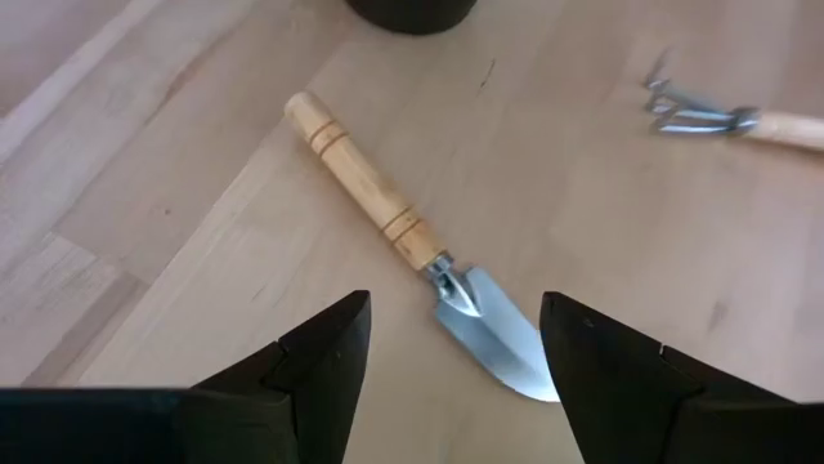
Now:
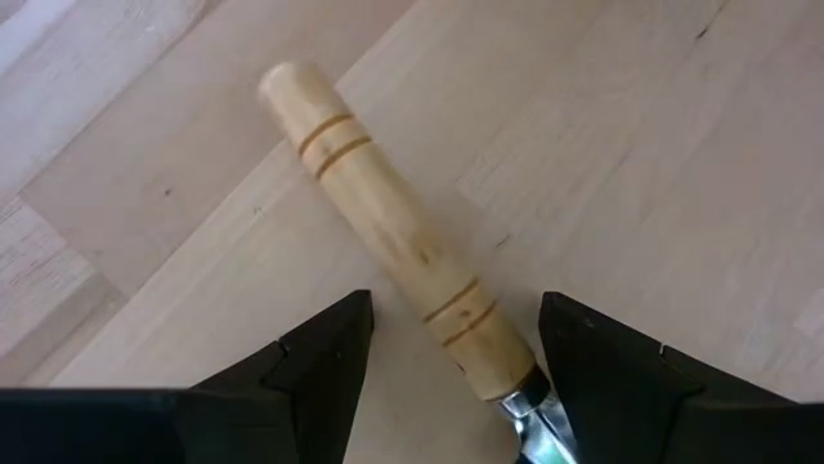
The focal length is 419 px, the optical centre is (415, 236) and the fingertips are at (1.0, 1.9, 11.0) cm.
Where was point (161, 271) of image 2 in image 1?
[171, 263]
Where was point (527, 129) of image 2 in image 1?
[396, 144]
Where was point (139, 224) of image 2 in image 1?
[150, 235]
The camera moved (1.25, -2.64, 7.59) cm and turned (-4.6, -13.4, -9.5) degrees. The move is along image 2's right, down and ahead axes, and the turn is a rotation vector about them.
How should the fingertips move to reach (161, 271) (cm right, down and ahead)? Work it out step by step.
In image 1: (171, 263)
Lens distortion: small
Corrected for the turn = (171, 263) rotated by (4.6, 13.4, 9.5) degrees = (289, 199)
Disparity in x = 289 - 161 = 128 px
Pixels from centre = 289 - 415 = -126 px
Depth = (focal length * move right - pixels from centre * move ahead) / disparity = (419 * 1.25 - (-126) * 7.59) / 128 = (523.75 - (-956.34)) / 128 = 1480.09 / 128 = 11.6 cm
Right of the camera = (x - centre x) * depth / focal length = (161 - 415) * 11.6 / 419 = -7.0 cm
Down from the camera = (y - centre y) * depth / focal length = (271 - 236) * 11.6 / 419 = 1.0 cm
Offset = (right, down, depth) - fingertips = (-7.0, 1.0, 11.6) - (1.0, 1.9, 11.0) = (-8.0, -0.9, 0.6) cm
Would the fingertips close on that exact spot? no
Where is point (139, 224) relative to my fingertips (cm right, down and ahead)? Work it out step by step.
In image 1: (150, 235)
Lens distortion: small
Corrected for the turn = (150, 235) rotated by (4.6, 13.4, 9.5) degrees = (276, 171)
Disparity in x = 276 - 139 = 137 px
Pixels from centre = 276 - 415 = -139 px
Depth = (focal length * move right - pixels from centre * move ahead) / disparity = (419 * 1.25 - (-139) * 7.59) / 137 = (523.75 - (-1055.01)) / 137 = 1578.76 / 137 = 11.5 cm
Right of the camera = (x - centre x) * depth / focal length = (139 - 415) * 11.5 / 419 = -7.6 cm
Down from the camera = (y - centre y) * depth / focal length = (224 - 236) * 11.5 / 419 = -0.3 cm
Offset = (right, down, depth) - fingertips = (-7.6, -0.3, 11.5) - (1.0, 1.9, 11.0) = (-8.6, -2.2, 0.5) cm
Would the fingertips close on that exact spot? no
